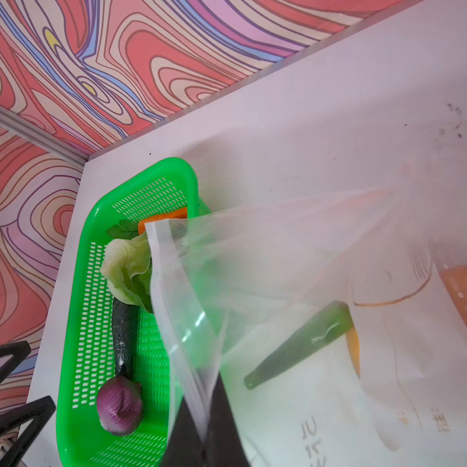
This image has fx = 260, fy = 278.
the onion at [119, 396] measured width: 6.2 cm
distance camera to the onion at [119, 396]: 36.8 cm
